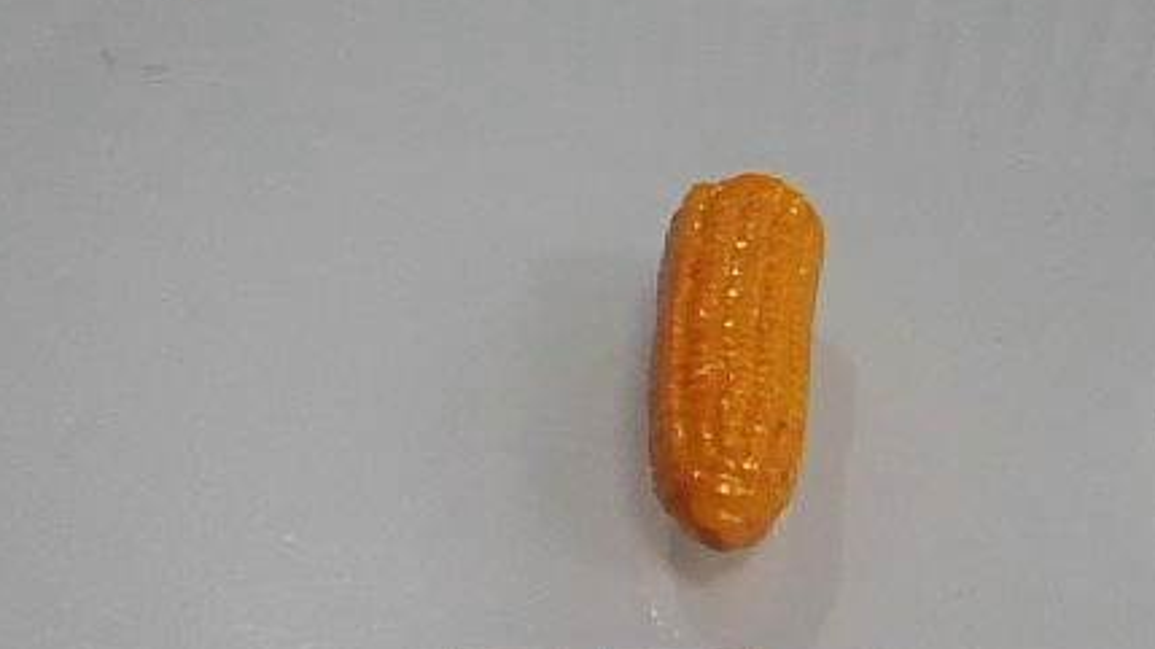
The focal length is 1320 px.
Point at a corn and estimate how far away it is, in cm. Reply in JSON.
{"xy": [733, 356], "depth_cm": 33.0}
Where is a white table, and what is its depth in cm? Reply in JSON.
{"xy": [197, 324], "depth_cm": 39.0}
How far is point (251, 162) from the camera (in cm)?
46.5
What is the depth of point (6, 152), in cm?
46.3
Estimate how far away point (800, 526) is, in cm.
33.4
